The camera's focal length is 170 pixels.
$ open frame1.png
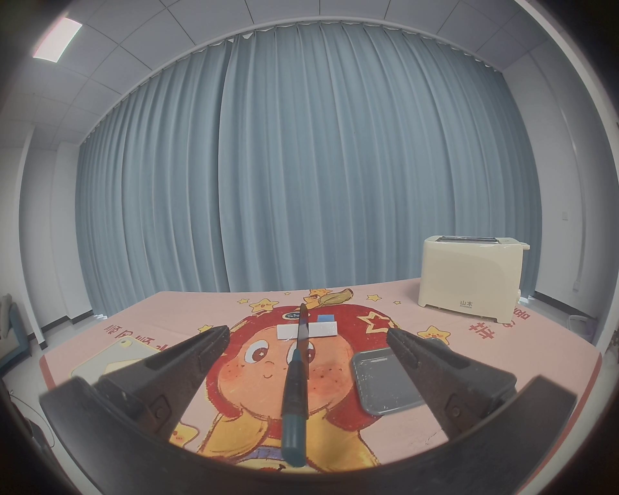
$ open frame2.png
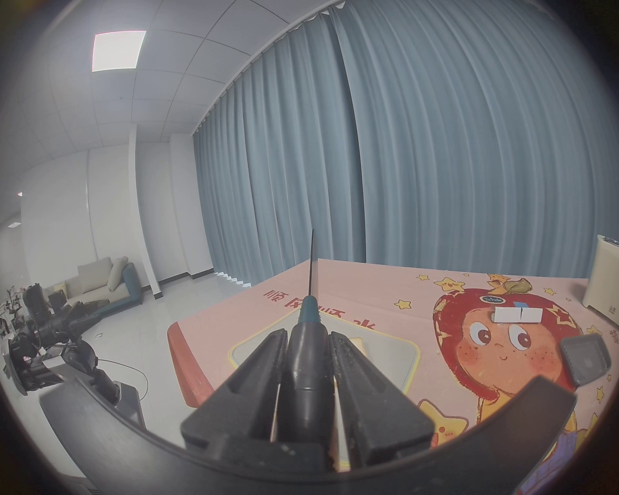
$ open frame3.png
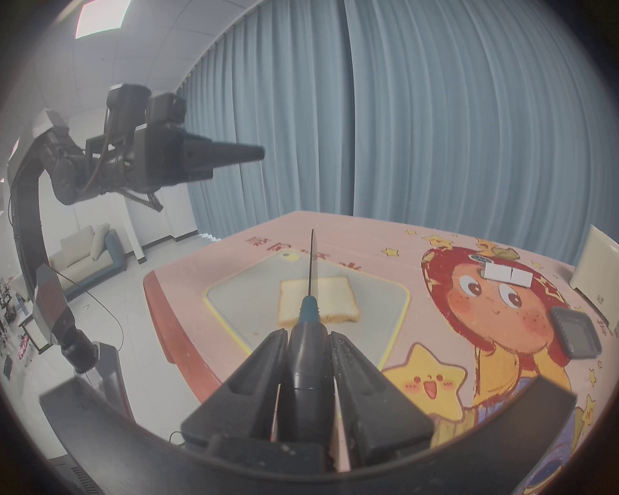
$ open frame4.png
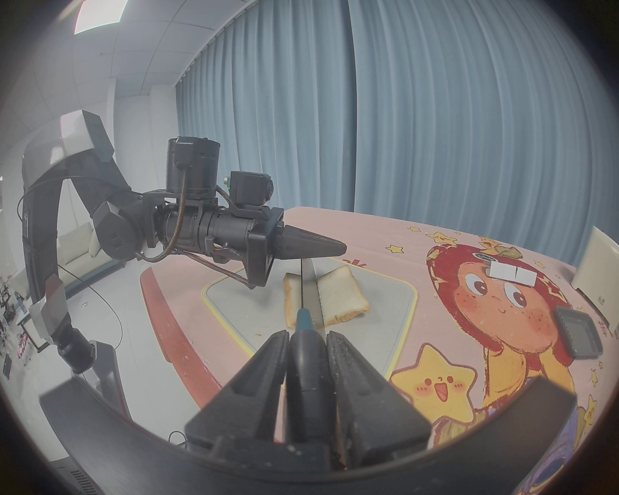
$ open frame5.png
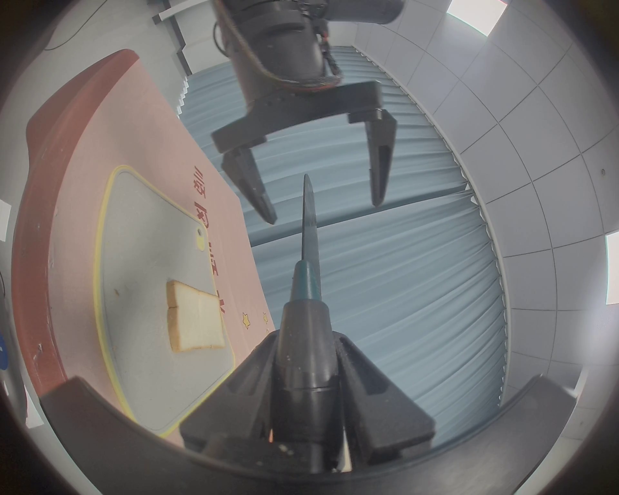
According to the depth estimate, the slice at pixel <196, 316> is 0.167 m from the camera.
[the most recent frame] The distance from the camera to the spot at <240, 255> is 0.451 m.
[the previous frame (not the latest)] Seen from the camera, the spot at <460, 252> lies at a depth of 0.290 m.
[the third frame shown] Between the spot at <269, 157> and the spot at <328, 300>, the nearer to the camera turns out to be the spot at <328, 300>.
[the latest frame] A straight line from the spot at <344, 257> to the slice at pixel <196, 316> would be 1.033 m long.
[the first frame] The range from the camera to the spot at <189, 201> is 1.002 m.
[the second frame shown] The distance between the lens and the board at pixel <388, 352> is 0.210 m.
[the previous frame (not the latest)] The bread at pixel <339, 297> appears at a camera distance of 0.182 m.
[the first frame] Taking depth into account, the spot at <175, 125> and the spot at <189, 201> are 0.700 m apart.
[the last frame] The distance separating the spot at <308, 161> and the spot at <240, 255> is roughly 1.084 m.
